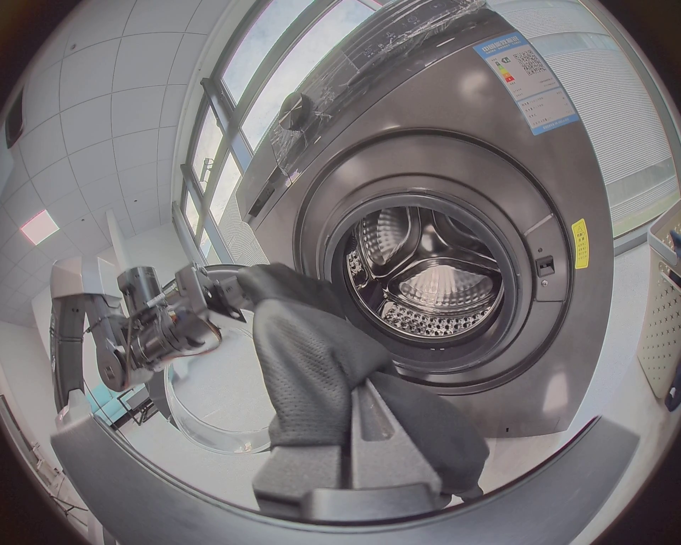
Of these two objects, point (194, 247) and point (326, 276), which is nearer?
point (326, 276)

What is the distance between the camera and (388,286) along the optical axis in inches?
24.92

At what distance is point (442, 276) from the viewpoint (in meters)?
0.51

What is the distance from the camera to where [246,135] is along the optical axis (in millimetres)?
1302

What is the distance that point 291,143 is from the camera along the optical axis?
0.786ft

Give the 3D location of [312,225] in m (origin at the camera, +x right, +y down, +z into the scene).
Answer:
(-0.050, -0.084, 0.318)

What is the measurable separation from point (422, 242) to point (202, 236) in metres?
3.57

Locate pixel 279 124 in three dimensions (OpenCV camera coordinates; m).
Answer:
(-0.102, -0.246, 0.246)

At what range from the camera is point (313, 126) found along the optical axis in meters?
0.21

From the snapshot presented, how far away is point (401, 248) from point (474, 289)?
0.25 m

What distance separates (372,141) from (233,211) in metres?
2.17

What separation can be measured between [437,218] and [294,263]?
37.2cm

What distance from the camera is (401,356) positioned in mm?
341

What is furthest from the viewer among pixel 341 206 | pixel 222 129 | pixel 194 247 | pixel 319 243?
pixel 194 247

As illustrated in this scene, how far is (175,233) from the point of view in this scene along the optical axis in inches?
114.98

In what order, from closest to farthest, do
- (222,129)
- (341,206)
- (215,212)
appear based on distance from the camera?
(341,206) → (222,129) → (215,212)

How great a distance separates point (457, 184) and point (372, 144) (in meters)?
0.11

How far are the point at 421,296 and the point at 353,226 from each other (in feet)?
1.37

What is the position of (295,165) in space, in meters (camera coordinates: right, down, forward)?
(-0.071, -0.169, 0.261)

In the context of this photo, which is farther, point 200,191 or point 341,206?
point 200,191

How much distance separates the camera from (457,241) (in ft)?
1.42

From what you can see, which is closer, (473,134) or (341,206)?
(473,134)

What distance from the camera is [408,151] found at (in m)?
0.18
